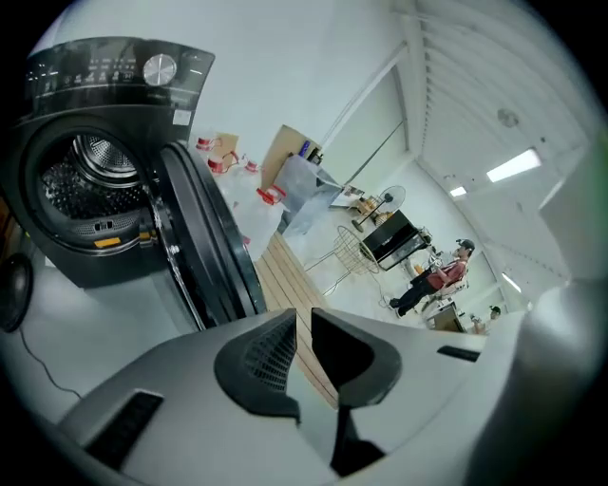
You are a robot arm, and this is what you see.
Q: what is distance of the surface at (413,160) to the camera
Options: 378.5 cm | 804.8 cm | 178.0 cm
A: 378.5 cm
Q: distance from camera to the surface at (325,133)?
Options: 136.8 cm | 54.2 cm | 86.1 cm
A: 136.8 cm
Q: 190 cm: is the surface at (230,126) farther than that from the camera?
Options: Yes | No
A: No
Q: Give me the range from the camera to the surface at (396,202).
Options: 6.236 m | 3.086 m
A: 3.086 m
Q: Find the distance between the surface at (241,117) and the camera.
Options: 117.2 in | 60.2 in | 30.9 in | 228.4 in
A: 30.9 in
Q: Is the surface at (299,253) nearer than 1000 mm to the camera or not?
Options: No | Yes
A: No
